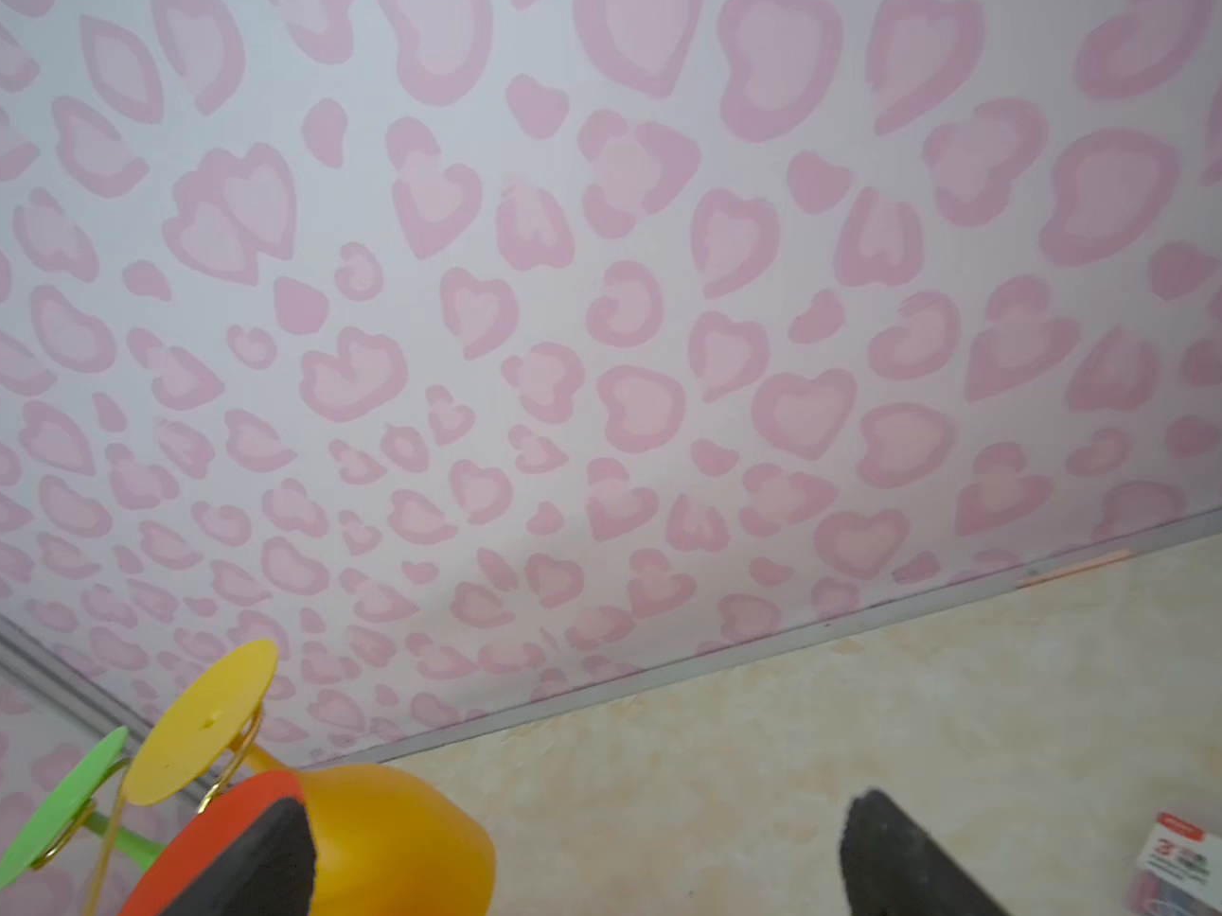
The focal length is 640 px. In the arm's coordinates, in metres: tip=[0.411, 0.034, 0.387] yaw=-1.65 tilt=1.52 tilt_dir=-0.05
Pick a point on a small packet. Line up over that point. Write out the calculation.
Small packet: at (1211, 898)
Spot straight below the gripper: below the image
Gap right in the image ~ 0.156 m
Gap up in the image ~ 0.107 m
Image right, in the arm's axes = (cos(yaw), sin(yaw)) = (cos(-1.65), sin(-1.65)) = (-0.079, -0.997)
Image up, in the arm's axes = (-sin(yaw), cos(yaw)) = (0.997, -0.079)
Move = gap right * image right + gap up * image up = 0.156 * (-0.079, -0.997) + 0.107 * (0.997, -0.079) = (0.094, -0.164) m
New position = tip + move = (0.411, 0.034) + (0.094, -0.164) = (0.505, -0.130) m
Distance to move = sqrt(0.094**2 + (-0.164)**2) = 0.189 m
Lined up before the move (within 0.02 m)? 0.189 >= 0.02, so no
